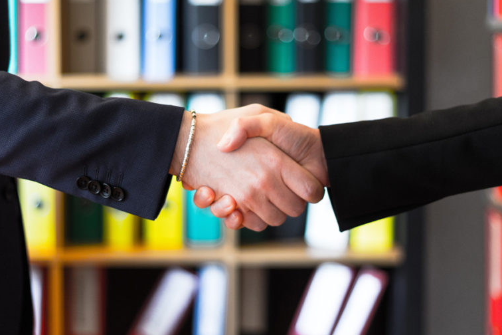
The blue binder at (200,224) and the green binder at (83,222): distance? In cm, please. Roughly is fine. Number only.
24
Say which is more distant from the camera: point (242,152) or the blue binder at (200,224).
blue binder at (200,224)
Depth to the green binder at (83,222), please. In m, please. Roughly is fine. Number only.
1.80
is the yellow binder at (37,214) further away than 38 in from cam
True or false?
true
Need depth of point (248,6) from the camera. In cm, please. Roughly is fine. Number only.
176
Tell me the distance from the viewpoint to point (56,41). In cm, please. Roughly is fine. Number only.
173
